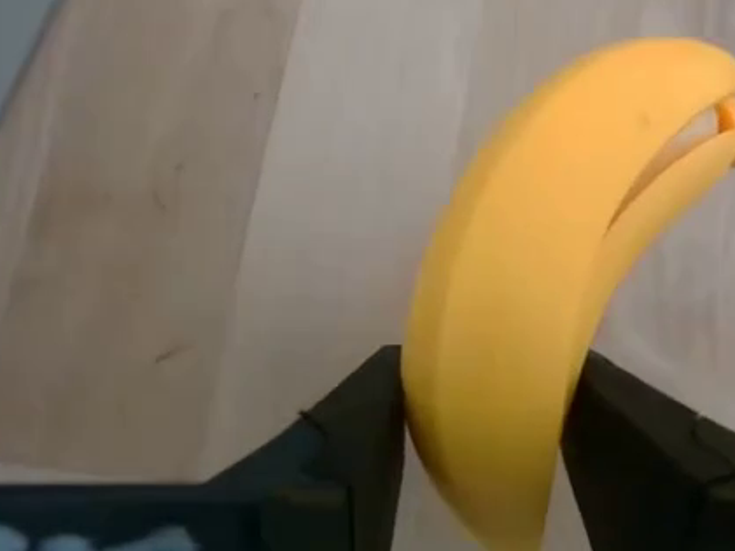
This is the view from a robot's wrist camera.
[request] What's the distance between pixel x=494, y=265 and pixel x=651, y=112? Use cm. Roughly is fine. Number only.
[reply] 3
[request] Give me the difference in range between pixel x=678, y=305 and pixel x=658, y=111, the first being farther. Use cm. Roughly is fine. Number only.
[reply] 6
[request] What distance separates pixel x=651, y=112 from the camera? Use cm. Roughly is fine. Number only.
[reply] 8
